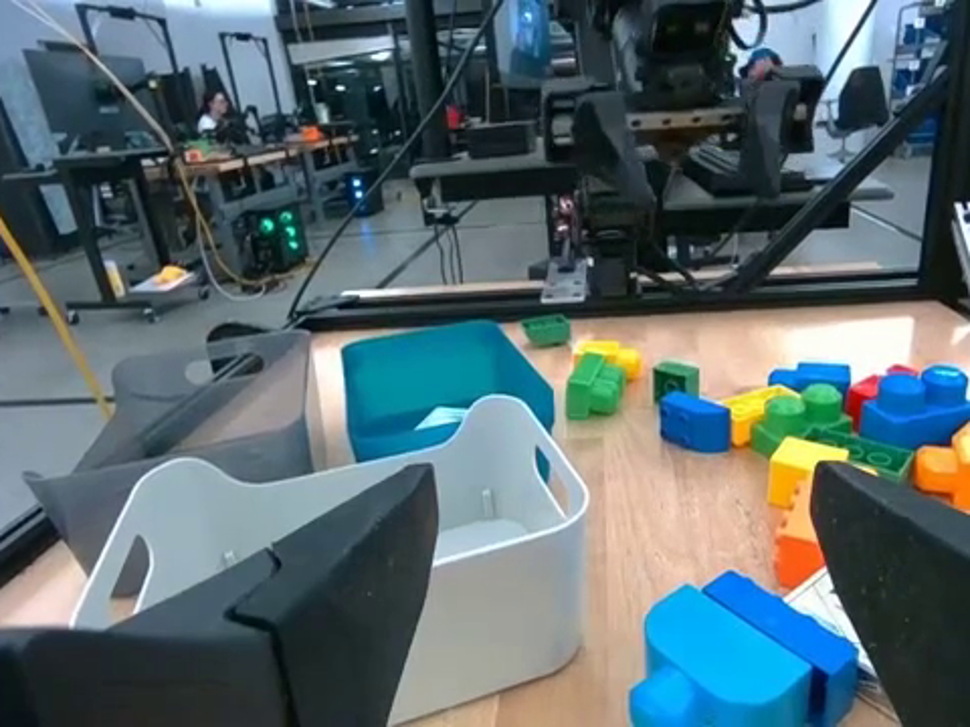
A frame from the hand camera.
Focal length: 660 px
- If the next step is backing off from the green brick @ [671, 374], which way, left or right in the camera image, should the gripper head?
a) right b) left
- b) left
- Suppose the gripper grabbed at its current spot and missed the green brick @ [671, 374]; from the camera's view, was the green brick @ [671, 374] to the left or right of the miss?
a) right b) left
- a) right
